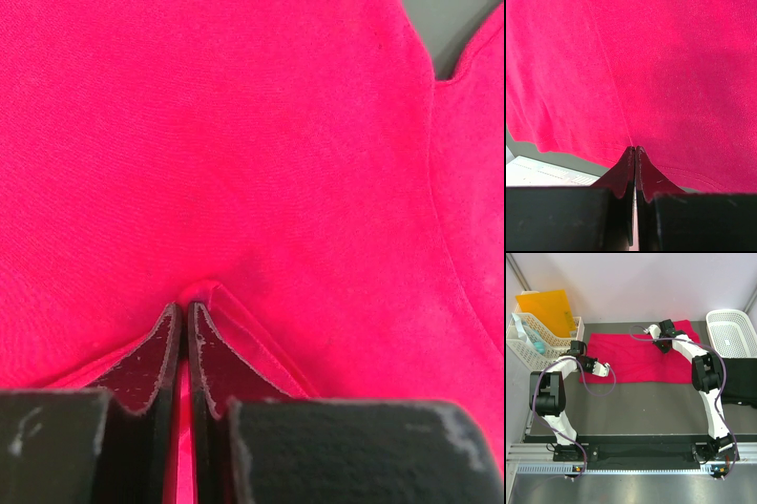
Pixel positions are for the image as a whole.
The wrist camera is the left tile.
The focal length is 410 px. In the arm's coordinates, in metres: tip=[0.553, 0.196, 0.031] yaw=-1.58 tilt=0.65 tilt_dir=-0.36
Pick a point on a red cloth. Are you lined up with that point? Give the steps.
Red cloth: at (237, 316)
Going straight down, the gripper lands at: (185, 309)
Error right in the image ≈ 0.021 m
Error up in the image ≈ -0.006 m
Image right, in the arm's axes = (cos(yaw), sin(yaw)) = (cos(-1.58), sin(-1.58)) = (-0.009, -1.000)
Image up, in the arm's axes = (-sin(yaw), cos(yaw)) = (1.000, -0.009)
Move = error right * image right + error up * image up = 0.021 * (-0.009, -1.000) + (-0.006) * (1.000, -0.009) = (-0.006, -0.021) m
Target = tip + move = (0.553, 0.196) + (-0.006, -0.021) = (0.547, 0.175) m
Length of the move = sqrt((-0.006)^2 + (-0.021)^2) = 0.022 m
Lined up (within 0.02 m)? 0.022 >= 0.02, so no
